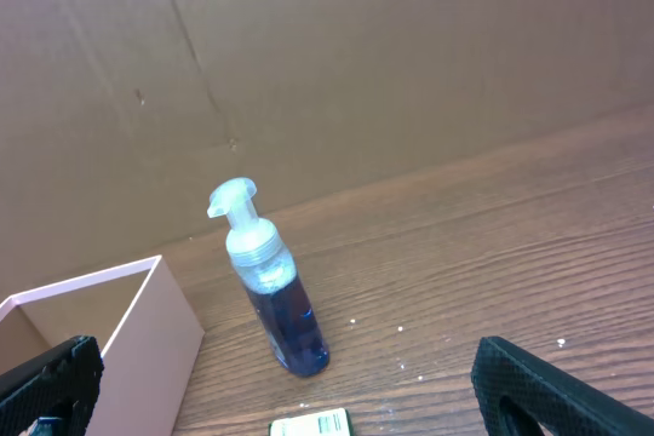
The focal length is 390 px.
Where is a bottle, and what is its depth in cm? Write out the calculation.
Location: (258, 253)
Opposite edges: (246, 289), (294, 266)
Size in the image = sqrt((294 - 246)^2 + (289 - 266)^2) = 53 px
True size: about 4.0 cm
Distance from the camera = focal length * true size / size in the image = 390 * 4.0 / 53 = 29.4 cm
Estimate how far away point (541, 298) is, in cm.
31.6
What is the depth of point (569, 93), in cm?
54.1
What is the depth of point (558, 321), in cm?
29.2
